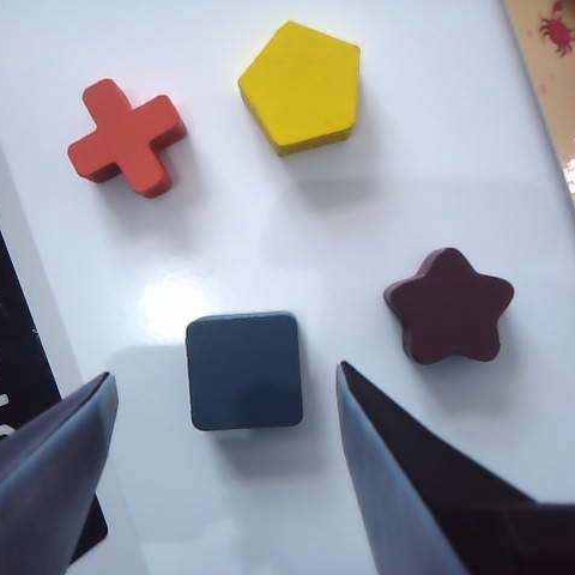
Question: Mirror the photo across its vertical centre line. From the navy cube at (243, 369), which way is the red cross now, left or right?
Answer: right

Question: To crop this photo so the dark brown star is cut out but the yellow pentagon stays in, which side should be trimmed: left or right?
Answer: right

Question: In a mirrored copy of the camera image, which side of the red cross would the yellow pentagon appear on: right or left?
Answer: left

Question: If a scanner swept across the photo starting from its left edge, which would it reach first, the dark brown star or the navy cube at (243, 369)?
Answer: the navy cube

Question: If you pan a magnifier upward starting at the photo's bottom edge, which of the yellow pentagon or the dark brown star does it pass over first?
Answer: the dark brown star

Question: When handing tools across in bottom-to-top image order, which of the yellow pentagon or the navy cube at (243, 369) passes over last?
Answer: the yellow pentagon

